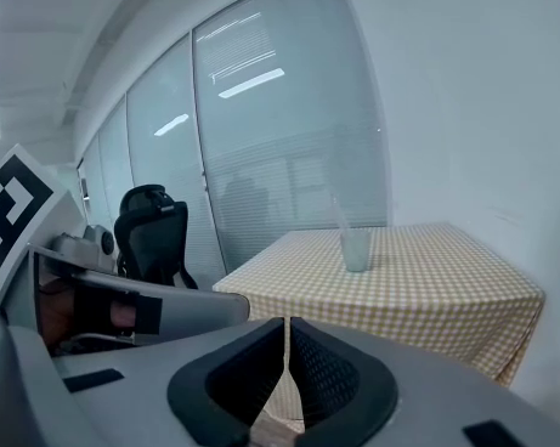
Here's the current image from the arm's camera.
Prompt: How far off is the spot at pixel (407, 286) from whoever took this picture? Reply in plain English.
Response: The camera is separated from the spot at pixel (407, 286) by 33.3cm.

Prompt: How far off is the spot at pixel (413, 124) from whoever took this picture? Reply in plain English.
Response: The camera is separated from the spot at pixel (413, 124) by 64.9cm.

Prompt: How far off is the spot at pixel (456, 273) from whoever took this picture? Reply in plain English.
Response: The camera is separated from the spot at pixel (456, 273) by 31.8cm.

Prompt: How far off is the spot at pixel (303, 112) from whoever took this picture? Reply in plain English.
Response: The camera is separated from the spot at pixel (303, 112) by 85.5cm.

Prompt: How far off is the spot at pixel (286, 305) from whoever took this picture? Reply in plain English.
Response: The camera is separated from the spot at pixel (286, 305) by 39.3cm.

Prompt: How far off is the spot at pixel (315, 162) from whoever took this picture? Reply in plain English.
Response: The camera is separated from the spot at pixel (315, 162) by 89.4cm.

